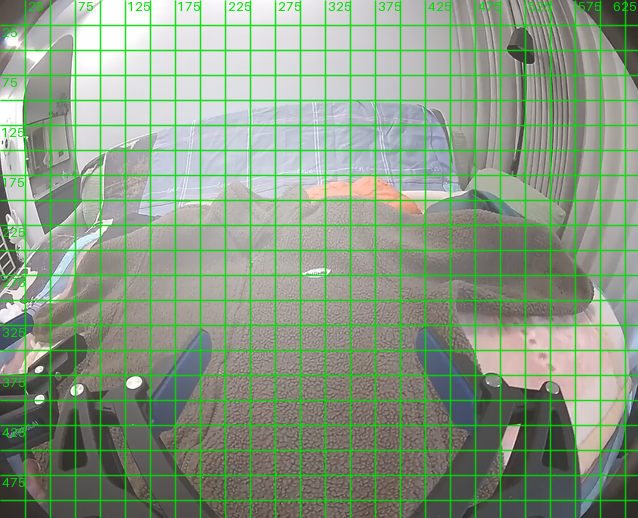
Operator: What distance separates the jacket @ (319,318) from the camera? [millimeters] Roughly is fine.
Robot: 288
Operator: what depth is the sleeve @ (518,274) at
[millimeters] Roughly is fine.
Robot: 272
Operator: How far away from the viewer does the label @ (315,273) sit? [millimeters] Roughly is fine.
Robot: 359
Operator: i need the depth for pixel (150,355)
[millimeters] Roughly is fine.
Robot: 242
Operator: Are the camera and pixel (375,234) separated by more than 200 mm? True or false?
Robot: true
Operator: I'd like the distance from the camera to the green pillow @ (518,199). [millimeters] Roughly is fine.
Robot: 704
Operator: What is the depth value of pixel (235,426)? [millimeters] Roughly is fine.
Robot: 172
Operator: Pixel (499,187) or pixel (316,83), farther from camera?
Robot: pixel (316,83)
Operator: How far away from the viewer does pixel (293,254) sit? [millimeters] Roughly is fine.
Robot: 394
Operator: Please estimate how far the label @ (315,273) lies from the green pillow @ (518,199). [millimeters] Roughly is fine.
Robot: 923
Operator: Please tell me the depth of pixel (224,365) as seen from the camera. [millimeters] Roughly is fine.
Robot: 236
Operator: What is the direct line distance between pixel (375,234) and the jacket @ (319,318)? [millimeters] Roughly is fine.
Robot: 153
